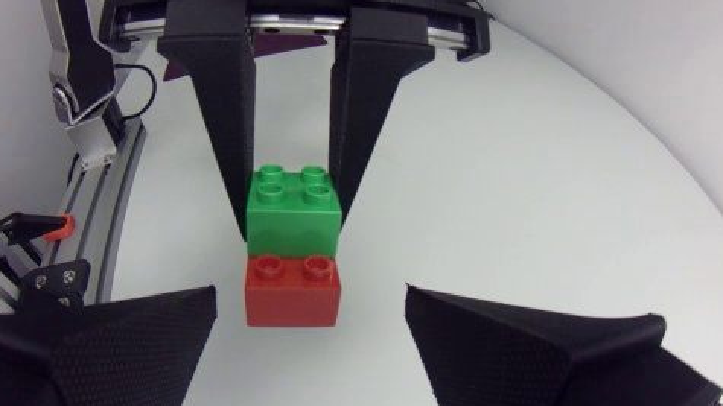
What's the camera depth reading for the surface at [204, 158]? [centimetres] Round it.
Around 40 cm.
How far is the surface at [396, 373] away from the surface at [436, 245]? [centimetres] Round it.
Around 13 cm.
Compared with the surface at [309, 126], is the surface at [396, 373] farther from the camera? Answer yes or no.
No.
